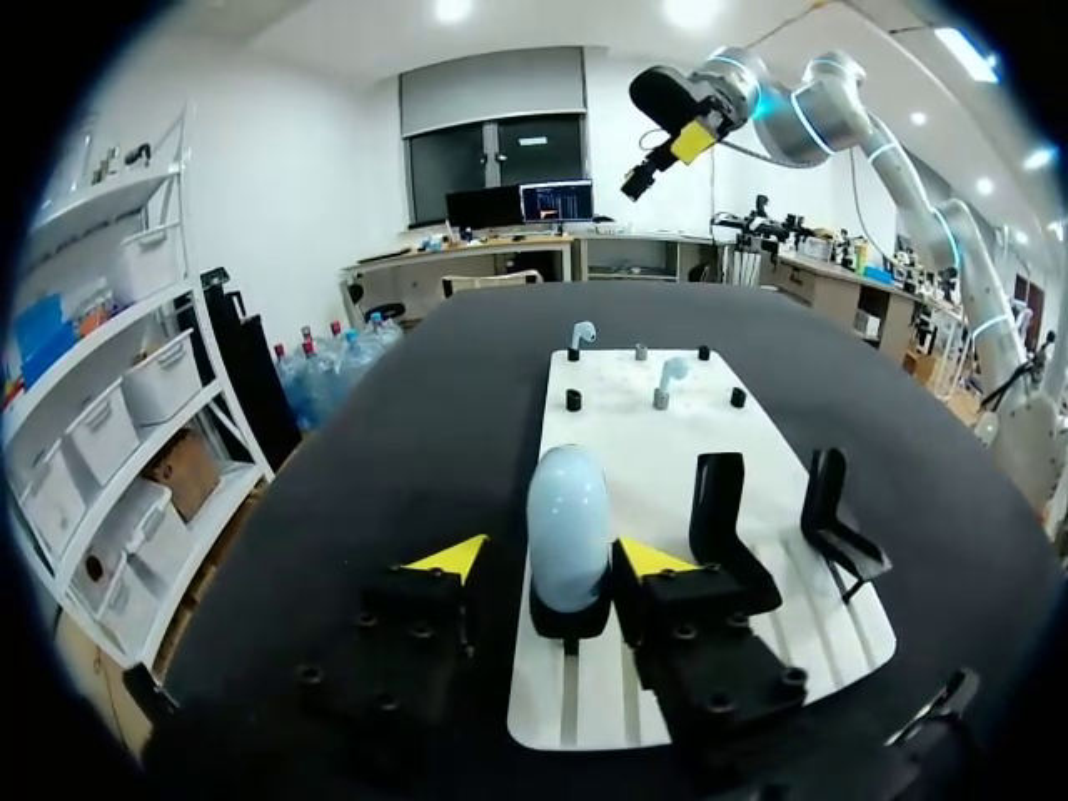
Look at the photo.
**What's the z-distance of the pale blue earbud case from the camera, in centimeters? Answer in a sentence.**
Measured from the camera, the pale blue earbud case is 9.1 centimetres away.

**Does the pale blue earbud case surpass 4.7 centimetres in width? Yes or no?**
no

